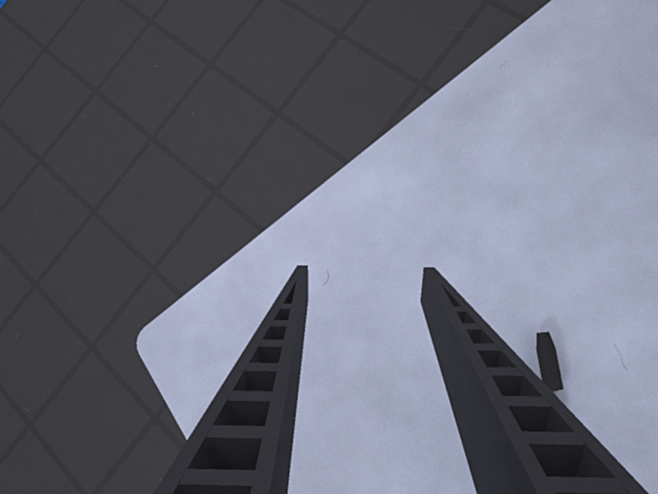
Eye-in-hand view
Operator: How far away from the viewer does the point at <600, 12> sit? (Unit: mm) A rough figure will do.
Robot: 214
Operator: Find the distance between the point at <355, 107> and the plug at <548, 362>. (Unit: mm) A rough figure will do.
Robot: 151
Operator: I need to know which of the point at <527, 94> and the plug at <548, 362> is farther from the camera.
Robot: point at <527, 94>
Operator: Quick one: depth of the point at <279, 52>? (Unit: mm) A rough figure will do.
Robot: 251
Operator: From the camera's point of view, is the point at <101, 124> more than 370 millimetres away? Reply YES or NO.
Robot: NO
